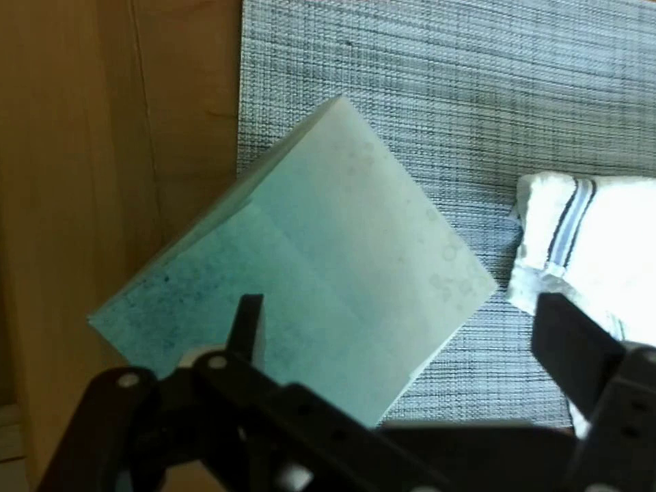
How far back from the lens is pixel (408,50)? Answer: 34 cm.
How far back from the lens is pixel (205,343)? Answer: 18 cm.
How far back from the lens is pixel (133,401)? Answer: 10 cm.
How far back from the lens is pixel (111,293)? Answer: 28 cm.
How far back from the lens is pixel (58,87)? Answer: 27 cm.
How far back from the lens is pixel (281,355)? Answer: 19 cm.
